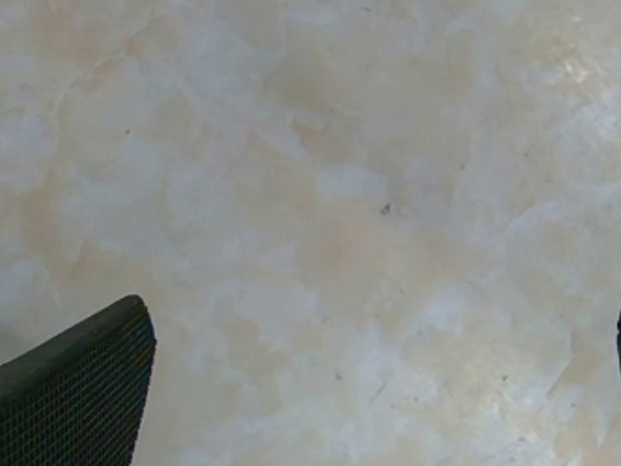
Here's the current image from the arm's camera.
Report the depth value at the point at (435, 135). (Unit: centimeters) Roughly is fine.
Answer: Its depth is about 30 cm.
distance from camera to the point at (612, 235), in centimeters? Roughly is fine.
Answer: 30 cm.
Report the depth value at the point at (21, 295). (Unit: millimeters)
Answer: Depth: 298 mm.
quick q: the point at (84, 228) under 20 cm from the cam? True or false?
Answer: False
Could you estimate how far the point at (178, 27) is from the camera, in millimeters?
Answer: 295 mm or so.
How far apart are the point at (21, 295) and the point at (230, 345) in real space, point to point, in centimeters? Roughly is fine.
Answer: I get 8 cm.
